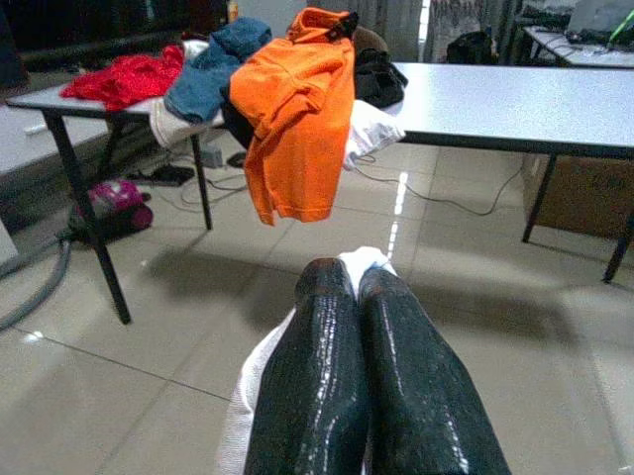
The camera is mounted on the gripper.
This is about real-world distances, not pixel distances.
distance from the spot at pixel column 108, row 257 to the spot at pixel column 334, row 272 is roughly 45.6 in
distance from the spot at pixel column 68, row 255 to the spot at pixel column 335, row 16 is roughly 49.6 in
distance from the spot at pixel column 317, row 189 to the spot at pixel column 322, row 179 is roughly 0.8 in
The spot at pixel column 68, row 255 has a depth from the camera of 57.1 in.
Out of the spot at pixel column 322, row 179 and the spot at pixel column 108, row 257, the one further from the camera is the spot at pixel column 108, row 257.
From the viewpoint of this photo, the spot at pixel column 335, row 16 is 31.1 in away.
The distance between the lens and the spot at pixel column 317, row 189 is 28.3 in.
